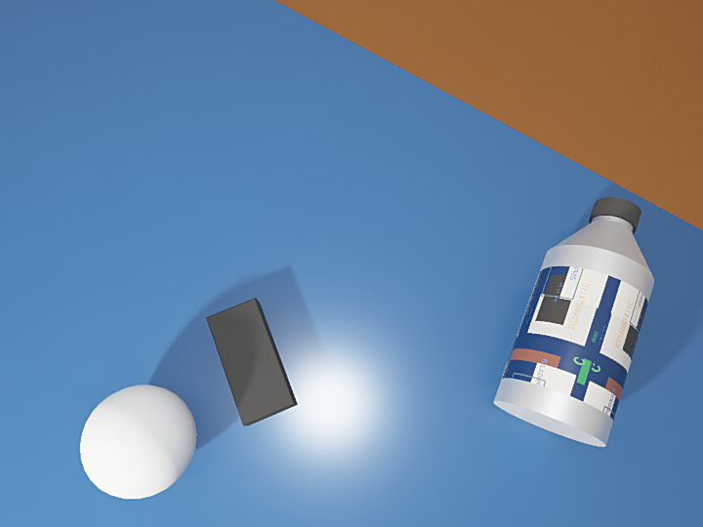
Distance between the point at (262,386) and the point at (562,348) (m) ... 0.19 m
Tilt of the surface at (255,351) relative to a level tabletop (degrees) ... 0 deg
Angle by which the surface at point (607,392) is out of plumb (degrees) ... 58 deg
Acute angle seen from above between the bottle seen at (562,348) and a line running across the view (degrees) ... 66 deg
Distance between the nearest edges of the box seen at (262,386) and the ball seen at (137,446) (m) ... 0.03 m
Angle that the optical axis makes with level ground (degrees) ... 74 deg
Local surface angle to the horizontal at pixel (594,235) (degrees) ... 48 deg
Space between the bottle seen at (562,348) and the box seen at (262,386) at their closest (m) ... 0.13 m
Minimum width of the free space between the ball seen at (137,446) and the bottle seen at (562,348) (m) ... 0.19 m
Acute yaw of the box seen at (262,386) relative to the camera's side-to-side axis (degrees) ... 68 deg
